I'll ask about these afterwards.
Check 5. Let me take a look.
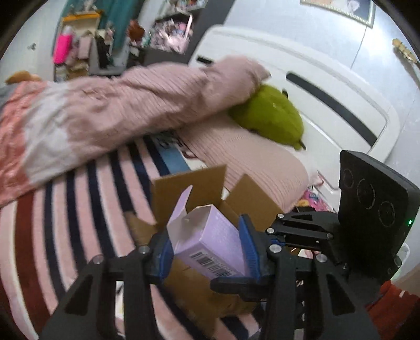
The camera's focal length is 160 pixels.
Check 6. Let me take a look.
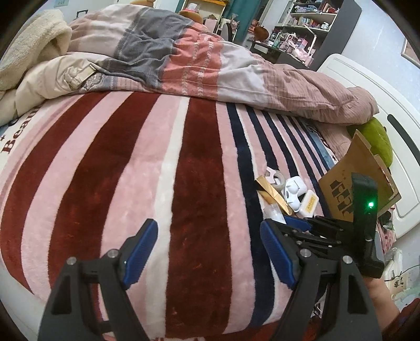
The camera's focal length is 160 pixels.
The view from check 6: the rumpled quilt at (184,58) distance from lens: 34 centimeters
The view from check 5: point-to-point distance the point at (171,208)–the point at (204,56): 125 centimeters
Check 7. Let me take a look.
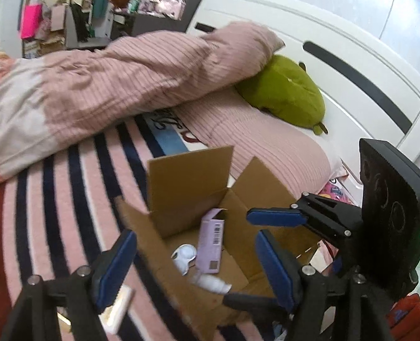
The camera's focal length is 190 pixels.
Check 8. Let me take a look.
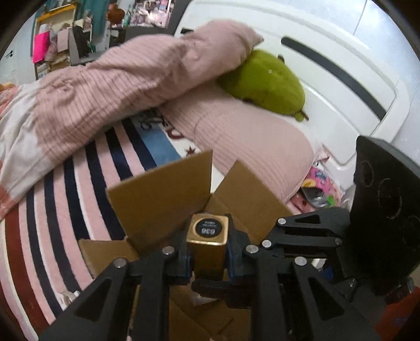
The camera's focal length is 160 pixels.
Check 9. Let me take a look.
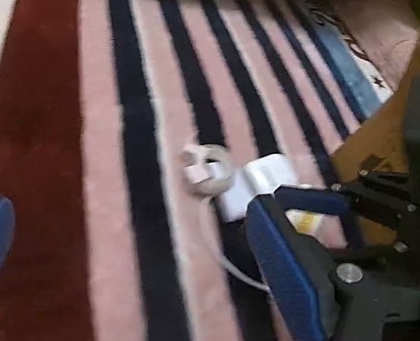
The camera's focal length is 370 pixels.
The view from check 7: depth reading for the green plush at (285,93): 55 centimeters
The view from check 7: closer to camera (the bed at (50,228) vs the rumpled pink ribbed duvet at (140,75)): the bed
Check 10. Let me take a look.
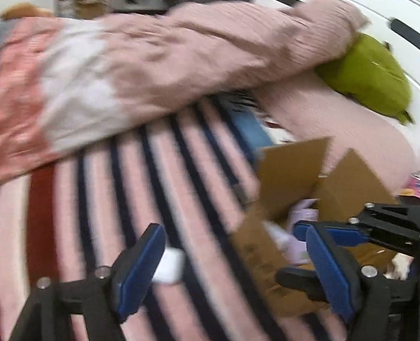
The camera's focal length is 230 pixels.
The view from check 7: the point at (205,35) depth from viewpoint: 49 centimeters
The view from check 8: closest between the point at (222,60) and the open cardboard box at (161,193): the open cardboard box at (161,193)
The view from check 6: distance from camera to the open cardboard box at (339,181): 28 centimeters
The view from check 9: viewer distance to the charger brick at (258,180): 32 centimeters
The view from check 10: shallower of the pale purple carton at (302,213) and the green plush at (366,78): the pale purple carton
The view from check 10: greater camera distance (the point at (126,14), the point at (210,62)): the point at (126,14)
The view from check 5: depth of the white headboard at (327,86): 49 centimeters
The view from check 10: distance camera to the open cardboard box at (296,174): 29 centimeters
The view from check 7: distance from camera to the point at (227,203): 30 centimeters
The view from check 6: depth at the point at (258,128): 41 centimeters
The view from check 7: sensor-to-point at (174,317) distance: 22 centimeters
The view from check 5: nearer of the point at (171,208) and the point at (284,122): the point at (171,208)
